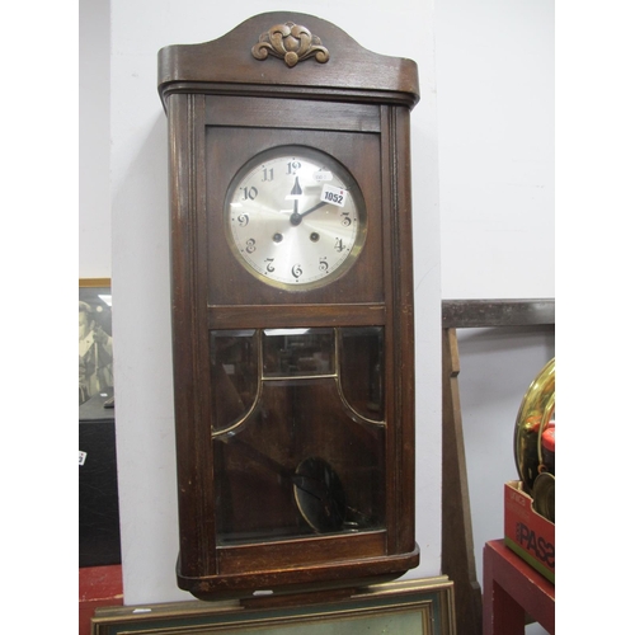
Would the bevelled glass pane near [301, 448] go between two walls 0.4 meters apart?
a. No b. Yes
b.
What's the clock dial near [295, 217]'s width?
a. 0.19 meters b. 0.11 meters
a.
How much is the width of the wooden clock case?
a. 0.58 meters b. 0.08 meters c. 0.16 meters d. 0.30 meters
d.
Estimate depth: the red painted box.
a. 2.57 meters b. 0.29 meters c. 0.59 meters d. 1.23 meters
d.
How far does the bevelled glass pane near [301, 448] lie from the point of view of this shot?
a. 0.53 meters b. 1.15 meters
b.
